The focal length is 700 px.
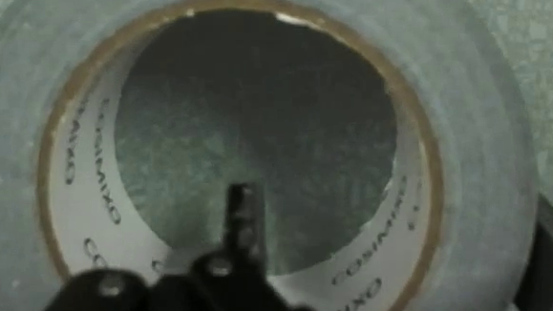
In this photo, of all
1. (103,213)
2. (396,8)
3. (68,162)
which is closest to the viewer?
(396,8)

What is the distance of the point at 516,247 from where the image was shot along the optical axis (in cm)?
14.1

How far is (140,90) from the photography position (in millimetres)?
191

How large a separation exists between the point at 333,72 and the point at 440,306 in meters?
0.071

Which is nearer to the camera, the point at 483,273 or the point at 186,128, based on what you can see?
the point at 483,273

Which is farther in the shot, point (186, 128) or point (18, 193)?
point (186, 128)

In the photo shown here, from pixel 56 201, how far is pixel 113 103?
0.143 ft

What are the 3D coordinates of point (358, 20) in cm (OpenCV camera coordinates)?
(1.5, -2.5, 13.1)

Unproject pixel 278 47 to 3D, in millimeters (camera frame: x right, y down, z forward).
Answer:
(0, -29, 187)

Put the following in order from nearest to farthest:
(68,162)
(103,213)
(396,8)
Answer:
(396,8)
(68,162)
(103,213)

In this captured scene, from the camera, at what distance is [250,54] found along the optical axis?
18.7cm

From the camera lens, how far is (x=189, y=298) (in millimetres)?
122

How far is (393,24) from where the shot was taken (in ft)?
0.431

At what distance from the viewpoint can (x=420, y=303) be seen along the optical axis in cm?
14.4

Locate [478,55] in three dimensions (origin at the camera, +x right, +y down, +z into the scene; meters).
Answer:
(0.038, -0.019, 0.134)

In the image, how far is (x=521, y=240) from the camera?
0.141 meters

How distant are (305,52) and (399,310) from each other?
0.243 ft

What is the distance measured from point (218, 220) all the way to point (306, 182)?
0.027 metres

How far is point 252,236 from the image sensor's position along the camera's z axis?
5.40 inches

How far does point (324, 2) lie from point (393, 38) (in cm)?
1.5

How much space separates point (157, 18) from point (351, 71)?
0.069m

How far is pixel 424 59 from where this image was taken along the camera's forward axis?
0.436 feet
